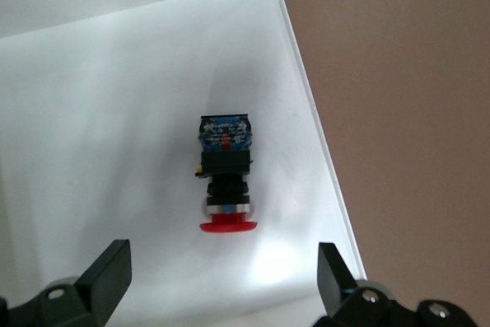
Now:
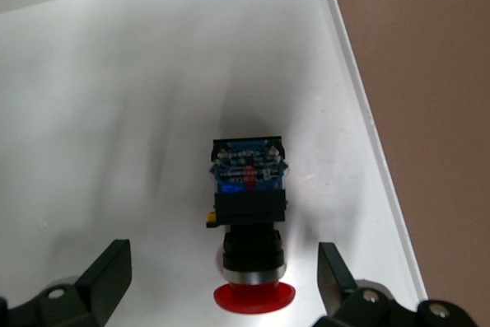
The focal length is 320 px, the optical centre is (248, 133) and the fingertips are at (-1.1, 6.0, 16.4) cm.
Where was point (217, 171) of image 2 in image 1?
[203, 137]
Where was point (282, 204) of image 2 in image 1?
[247, 160]
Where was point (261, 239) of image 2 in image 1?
[233, 183]
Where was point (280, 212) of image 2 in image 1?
[246, 165]
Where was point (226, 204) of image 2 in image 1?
[209, 160]
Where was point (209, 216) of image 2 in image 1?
[197, 168]
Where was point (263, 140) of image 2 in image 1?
[236, 116]
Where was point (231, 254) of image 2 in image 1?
[212, 193]
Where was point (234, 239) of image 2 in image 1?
[214, 184]
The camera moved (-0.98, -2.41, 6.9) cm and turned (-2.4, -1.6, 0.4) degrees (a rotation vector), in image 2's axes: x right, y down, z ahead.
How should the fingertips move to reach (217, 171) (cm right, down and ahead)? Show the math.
Same point in image 1: (203, 137)
Lens distortion: small
Corrected for the turn = (203, 137) rotated by (2.4, 1.6, -0.4) degrees = (212, 124)
Disparity in y = 124 − 171 = -47 px
Pixels from centre = 124 − 133 = -9 px
Depth = (focal length × move down − pixels from centre × move ahead) ÷ disparity = (320 × (-2.41) − (-9) × 6.9) ÷ (-47) = (-771.2 − (-62.1)) ÷ (-47) = -709.1 ÷ (-47) = 15.1 cm
Right of the camera = (x − centre x) × depth ÷ focal length = (217 − 248) × 15.1 ÷ 320 = -1.5 cm
Down from the camera = (y − centre y) × depth ÷ focal length = (171 − 133) × 15.1 ÷ 320 = 1.8 cm
From the fingertips = (right, down, depth) − fingertips = (-1.5, 1.8, 15.1) − (-1.1, 6.0, 16.4) = (-0.4, -4.2, -1.3) cm
If I closed now, would that point be between the fingertips? no
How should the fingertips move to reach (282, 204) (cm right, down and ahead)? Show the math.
Same point in image 1: (247, 160)
Lens distortion: small
Corrected for the turn = (247, 160) rotated by (2.4, 1.6, -0.4) degrees = (256, 147)
Disparity in y = 147 − 204 = -57 px
Pixels from centre = 147 − 133 = 14 px
Depth = (focal length × move down − pixels from centre × move ahead) ÷ disparity = (320 × (-2.41) − 14 × 6.9) ÷ (-57) = (-771.2 − 96.6) ÷ (-57) = -867.8 ÷ (-57) = 15.2 cm
Right of the camera = (x − centre x) × depth ÷ focal length = (282 − 248) × 15.2 ÷ 320 = 1.6 cm
Down from the camera = (y − centre y) × depth ÷ focal length = (204 − 133) × 15.2 ÷ 320 = 3.4 cm
From the fingertips = (right, down, depth) − fingertips = (1.6, 3.4, 15.2) − (-1.1, 6.0, 16.4) = (2.7, -2.6, -1.2) cm
If I closed now, would that point be between the fingertips? no
